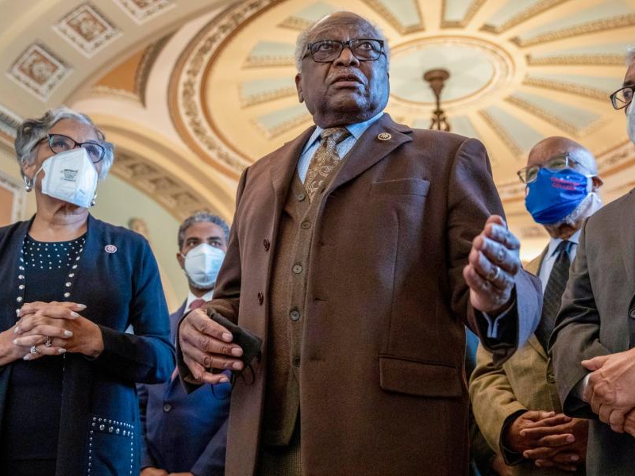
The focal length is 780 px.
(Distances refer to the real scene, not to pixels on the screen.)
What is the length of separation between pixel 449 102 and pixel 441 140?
8.78 m

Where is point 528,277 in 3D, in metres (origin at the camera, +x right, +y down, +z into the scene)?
(0.45, 0.08, 1.68)

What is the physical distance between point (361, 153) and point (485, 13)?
7.24 metres

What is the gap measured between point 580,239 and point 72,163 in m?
1.67

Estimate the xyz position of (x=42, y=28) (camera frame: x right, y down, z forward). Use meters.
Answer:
(-2.46, -1.88, 6.95)

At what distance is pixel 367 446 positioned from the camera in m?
1.56

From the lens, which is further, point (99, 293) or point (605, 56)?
point (605, 56)

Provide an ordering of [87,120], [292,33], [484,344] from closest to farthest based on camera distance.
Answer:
[484,344], [87,120], [292,33]

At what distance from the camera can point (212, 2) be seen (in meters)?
7.19

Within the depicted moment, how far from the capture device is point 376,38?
211cm

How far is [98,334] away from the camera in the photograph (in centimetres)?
224

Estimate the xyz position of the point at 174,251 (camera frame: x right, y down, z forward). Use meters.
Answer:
(-2.26, 0.21, 12.27)

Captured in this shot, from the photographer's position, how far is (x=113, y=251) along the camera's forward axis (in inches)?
98.9

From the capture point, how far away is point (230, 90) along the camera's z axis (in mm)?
9817

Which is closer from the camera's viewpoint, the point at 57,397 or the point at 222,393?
the point at 57,397

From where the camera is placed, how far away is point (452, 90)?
10146mm

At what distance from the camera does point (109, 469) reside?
222cm

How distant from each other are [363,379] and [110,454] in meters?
0.99

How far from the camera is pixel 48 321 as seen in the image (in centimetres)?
215

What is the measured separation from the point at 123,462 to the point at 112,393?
0.68 ft

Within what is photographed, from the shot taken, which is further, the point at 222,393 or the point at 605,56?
the point at 605,56

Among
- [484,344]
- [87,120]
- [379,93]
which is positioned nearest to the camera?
[484,344]

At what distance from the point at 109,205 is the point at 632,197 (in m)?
9.99
